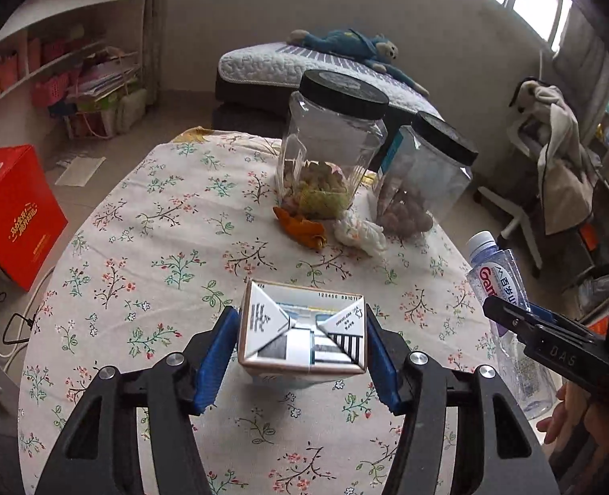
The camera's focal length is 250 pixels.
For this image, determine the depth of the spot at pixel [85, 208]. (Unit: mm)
The depth is 524 mm.
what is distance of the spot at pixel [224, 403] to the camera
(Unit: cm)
Maybe 16.5 cm.
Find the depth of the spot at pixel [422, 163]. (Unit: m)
It's about 0.247 m away.
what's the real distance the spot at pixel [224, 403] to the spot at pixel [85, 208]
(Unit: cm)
Straight line: 74.0 cm.
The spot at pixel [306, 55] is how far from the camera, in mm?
Approximately 482 mm.
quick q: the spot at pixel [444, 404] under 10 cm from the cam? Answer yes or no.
yes
